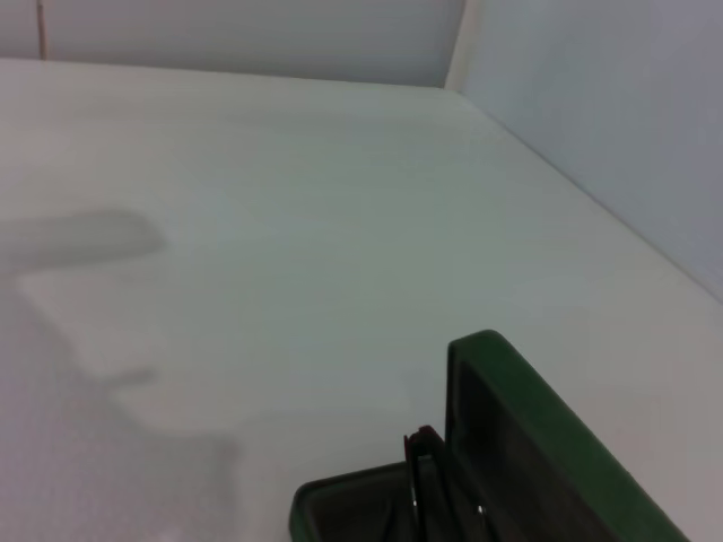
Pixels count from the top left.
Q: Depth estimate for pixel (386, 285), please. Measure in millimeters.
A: 344
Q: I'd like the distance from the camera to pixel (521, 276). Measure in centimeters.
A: 37.6
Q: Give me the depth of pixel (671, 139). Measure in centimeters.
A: 41.1
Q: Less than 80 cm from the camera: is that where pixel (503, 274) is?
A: yes
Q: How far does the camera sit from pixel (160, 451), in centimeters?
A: 23.7
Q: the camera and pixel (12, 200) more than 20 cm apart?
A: yes
